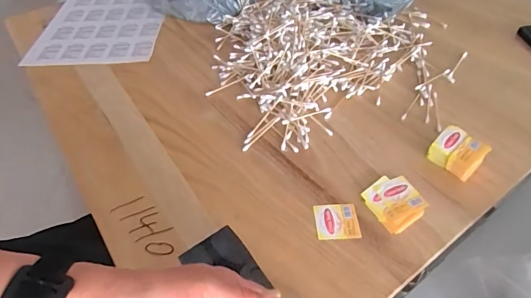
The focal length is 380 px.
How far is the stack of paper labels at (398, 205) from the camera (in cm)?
40.3
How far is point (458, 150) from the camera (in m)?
0.41
